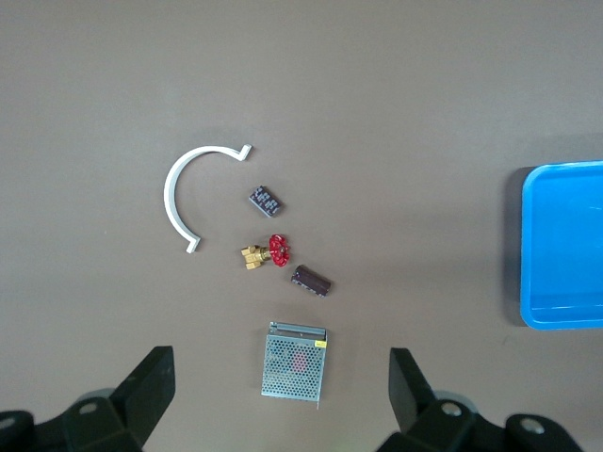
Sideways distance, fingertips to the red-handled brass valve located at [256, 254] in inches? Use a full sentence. The TCP must translate sideways to align with the red-handled brass valve located at [256, 254], by 2.7 inches to the left.
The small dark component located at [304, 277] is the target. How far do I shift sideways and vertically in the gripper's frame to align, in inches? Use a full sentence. The alignment correction needed for the small dark component located at [304, 277] in the tool frame is 0.4 inches to the right and 2.1 inches down.
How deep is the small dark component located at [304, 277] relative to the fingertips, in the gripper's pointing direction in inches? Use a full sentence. The fingertips would come level with the small dark component located at [304, 277] after a forward move of 16.8 inches.
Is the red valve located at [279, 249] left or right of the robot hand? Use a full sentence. To grasp the red valve located at [279, 249], the jaws have to slide left.
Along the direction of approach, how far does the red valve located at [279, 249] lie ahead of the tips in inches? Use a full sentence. The forward offset of the red valve located at [279, 249] from the gripper's fingertips along the gripper's axis is 16.0 inches.
